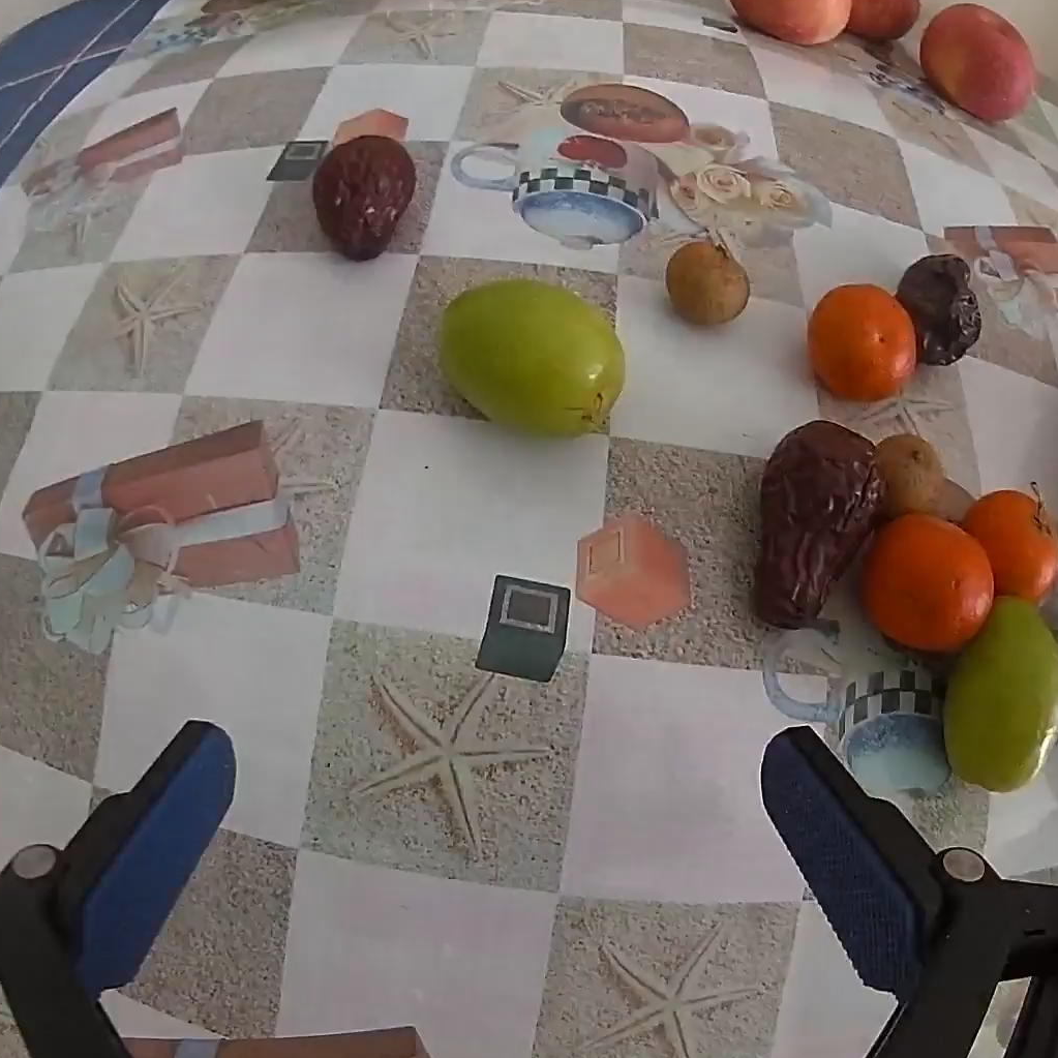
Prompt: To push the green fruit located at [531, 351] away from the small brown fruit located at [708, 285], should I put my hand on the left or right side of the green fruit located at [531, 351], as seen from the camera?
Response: right

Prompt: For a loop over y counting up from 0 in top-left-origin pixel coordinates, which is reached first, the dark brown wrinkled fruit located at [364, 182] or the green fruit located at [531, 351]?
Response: the dark brown wrinkled fruit

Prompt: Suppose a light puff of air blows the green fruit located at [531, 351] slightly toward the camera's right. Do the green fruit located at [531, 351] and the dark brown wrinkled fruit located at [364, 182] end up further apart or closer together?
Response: further apart

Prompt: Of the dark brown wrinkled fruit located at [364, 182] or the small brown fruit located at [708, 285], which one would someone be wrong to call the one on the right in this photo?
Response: the dark brown wrinkled fruit

